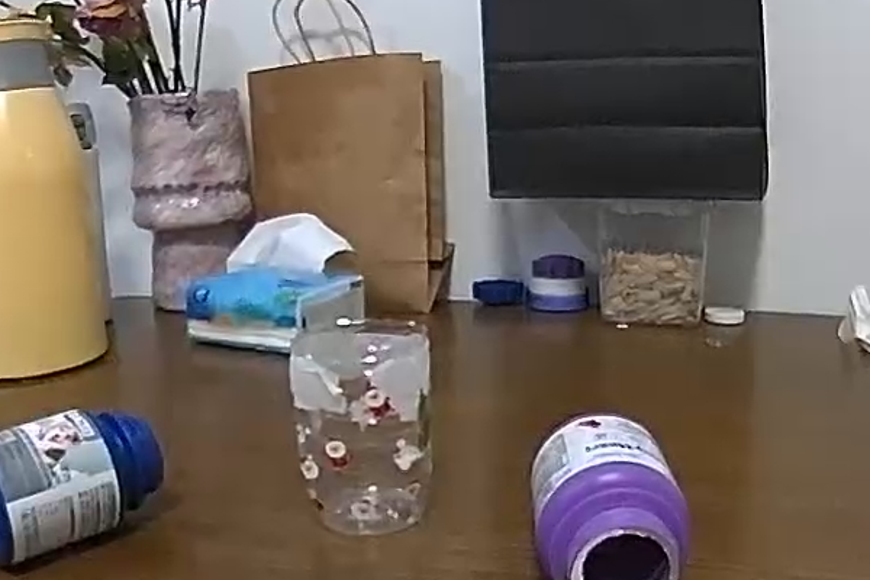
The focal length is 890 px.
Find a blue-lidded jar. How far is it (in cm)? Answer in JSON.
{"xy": [48, 485], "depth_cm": 39.8}
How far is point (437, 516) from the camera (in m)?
0.447
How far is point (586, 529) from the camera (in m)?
0.322
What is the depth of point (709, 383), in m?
0.631
